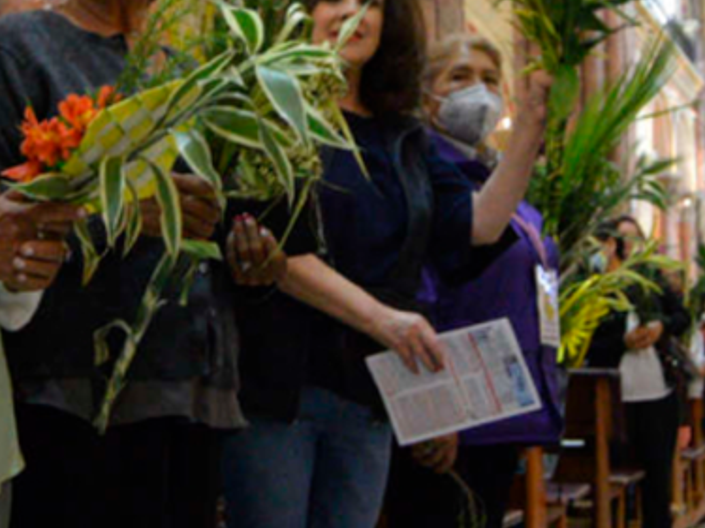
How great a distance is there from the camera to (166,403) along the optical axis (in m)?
1.89

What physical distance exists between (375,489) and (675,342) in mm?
4550

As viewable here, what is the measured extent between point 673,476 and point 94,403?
227 inches

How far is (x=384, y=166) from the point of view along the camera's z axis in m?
2.65

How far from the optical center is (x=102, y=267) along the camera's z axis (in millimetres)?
1906

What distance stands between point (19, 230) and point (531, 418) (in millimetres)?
1710

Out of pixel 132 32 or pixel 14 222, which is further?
pixel 132 32

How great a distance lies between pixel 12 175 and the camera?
4.99 feet

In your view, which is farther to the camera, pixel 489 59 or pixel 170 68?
pixel 489 59

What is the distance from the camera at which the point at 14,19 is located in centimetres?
204

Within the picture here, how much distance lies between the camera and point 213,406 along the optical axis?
200 cm

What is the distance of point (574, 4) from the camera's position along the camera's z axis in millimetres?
2383

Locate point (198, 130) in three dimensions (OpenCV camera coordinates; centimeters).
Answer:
(-17, -15, 159)

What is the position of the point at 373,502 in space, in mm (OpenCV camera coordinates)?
(31, 398, 2499)

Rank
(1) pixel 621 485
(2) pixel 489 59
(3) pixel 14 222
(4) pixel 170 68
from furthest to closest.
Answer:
(1) pixel 621 485 → (2) pixel 489 59 → (4) pixel 170 68 → (3) pixel 14 222

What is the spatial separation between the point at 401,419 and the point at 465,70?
3.77 ft

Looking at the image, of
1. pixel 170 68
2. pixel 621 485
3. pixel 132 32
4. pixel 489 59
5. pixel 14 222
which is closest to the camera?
pixel 14 222

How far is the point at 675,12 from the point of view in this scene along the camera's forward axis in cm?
2152

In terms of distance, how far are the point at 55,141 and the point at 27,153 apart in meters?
0.04

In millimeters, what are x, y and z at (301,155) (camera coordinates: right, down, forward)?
(-65, -138, 1845)

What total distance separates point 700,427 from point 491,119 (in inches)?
221

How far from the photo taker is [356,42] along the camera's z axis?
2574 mm

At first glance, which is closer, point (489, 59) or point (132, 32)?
point (132, 32)
